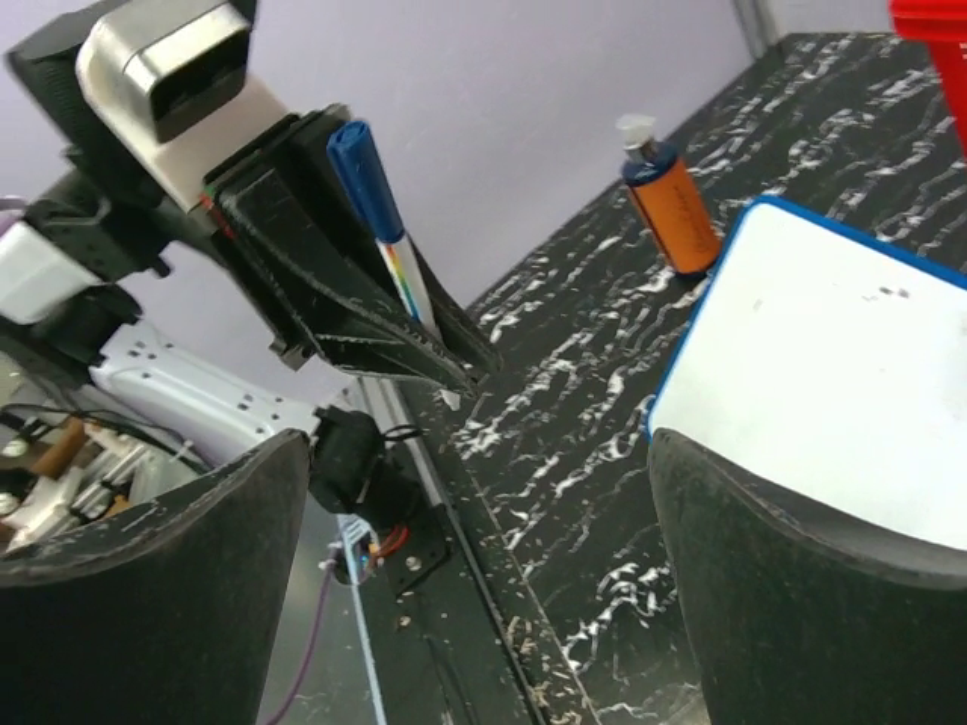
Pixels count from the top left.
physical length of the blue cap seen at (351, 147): 4.0 centimeters
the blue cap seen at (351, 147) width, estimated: 1.3 centimeters
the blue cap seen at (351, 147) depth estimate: 17.2 centimeters
